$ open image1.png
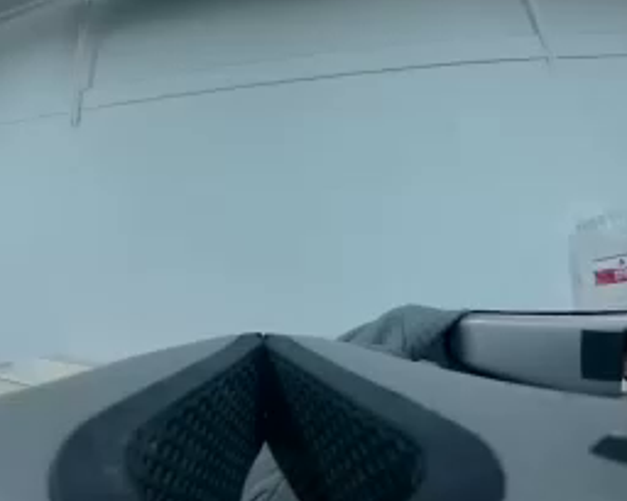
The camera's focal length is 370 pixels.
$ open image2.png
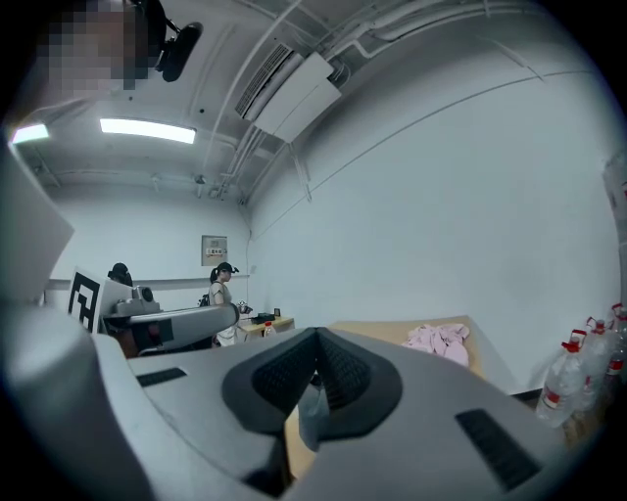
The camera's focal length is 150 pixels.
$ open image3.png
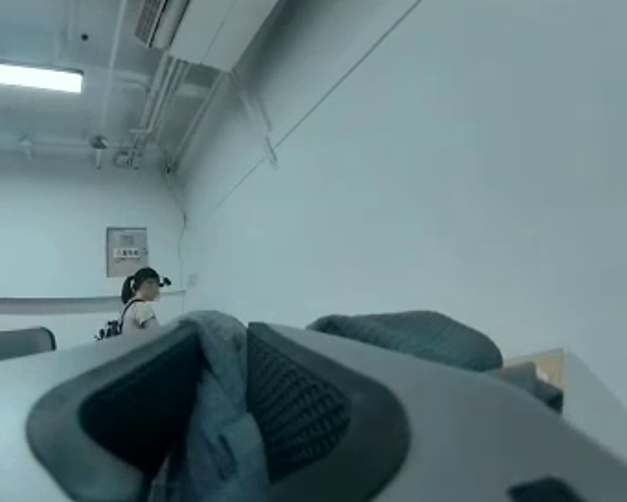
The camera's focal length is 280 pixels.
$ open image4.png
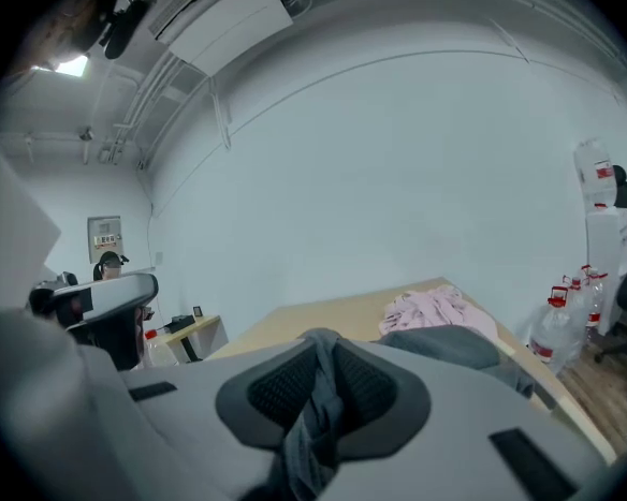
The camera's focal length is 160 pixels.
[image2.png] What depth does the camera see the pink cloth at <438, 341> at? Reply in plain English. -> The pink cloth at <438, 341> sits 0.38 metres from the camera.
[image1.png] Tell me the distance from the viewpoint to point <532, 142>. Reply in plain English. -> Relative to the camera, point <532, 142> sits at a depth of 1.59 metres.
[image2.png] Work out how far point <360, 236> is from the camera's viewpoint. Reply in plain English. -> Along the camera's viewing axis, point <360, 236> is 1.20 metres out.
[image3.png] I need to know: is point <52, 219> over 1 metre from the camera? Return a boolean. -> true
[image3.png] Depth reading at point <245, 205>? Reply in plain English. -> Looking through the camera, point <245, 205> is about 2.12 metres away.
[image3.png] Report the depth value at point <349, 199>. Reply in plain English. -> Point <349, 199> lies at roughly 1.43 metres from the camera.
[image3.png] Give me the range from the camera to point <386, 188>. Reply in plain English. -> From where the picture was taken, point <386, 188> is about 1.28 metres away.
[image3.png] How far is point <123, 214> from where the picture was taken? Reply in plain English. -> The camera is separated from point <123, 214> by 2.64 metres.
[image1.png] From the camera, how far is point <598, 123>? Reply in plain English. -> The distance from the camera to point <598, 123> is 1.56 metres.
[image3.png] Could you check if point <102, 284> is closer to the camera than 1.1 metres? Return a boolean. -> false
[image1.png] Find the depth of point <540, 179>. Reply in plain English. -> The camera is separated from point <540, 179> by 1.58 metres.
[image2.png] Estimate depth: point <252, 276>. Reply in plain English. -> Measured from the camera, point <252, 276> is 2.82 metres away.
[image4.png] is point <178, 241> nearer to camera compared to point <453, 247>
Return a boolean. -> false
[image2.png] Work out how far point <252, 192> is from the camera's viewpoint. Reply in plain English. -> The distance from the camera to point <252, 192> is 2.78 metres.
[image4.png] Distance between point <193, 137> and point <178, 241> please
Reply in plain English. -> Point <193, 137> and point <178, 241> sit about 1.14 metres from each other.
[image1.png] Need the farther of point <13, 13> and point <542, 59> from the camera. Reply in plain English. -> Comparing how far point <13, 13> and point <542, 59> are from the camera, the farther is point <13, 13>.
